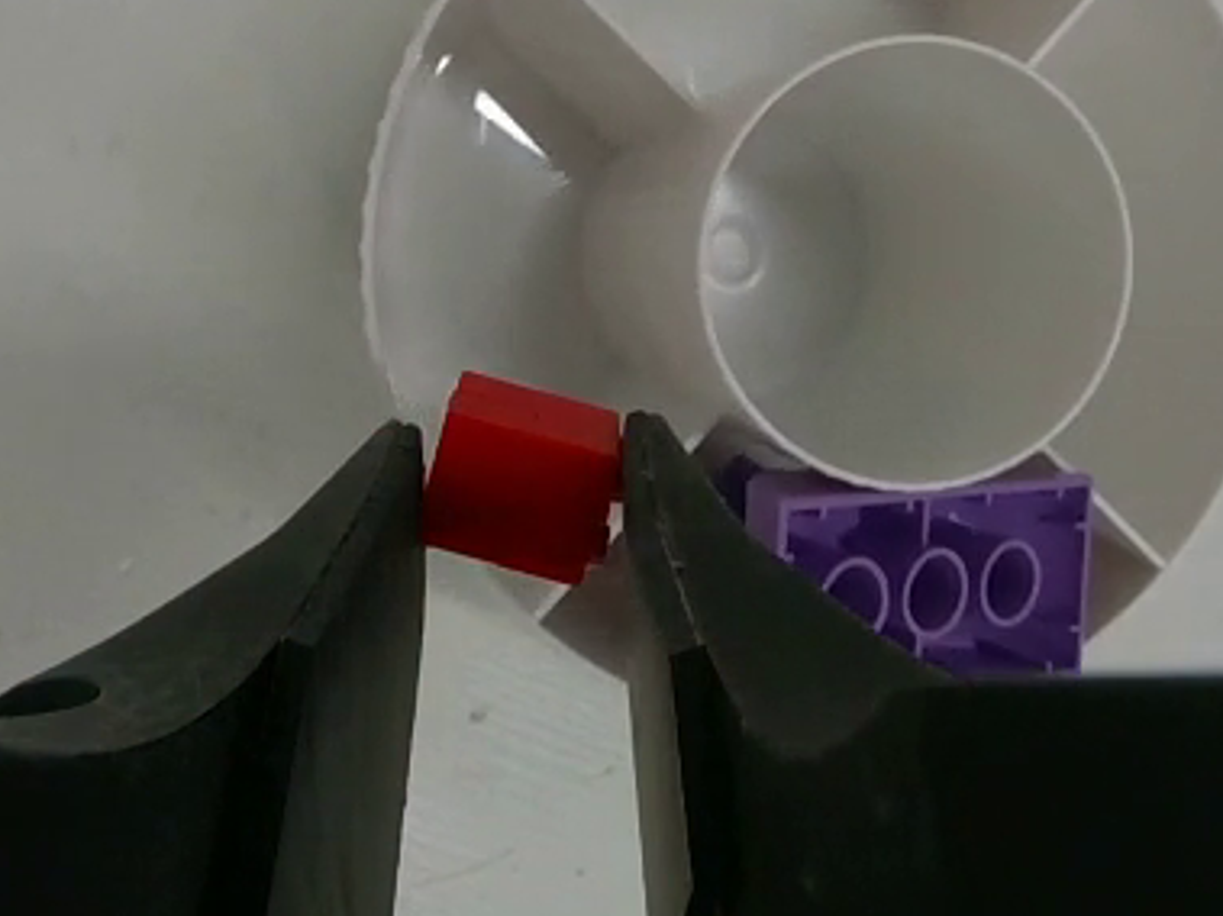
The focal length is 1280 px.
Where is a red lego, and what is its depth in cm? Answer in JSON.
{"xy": [524, 475], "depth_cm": 13.9}
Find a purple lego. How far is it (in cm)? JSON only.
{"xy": [969, 578], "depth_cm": 18.1}
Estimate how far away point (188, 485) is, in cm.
27.3
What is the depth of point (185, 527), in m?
0.27
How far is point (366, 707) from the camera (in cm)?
9.9
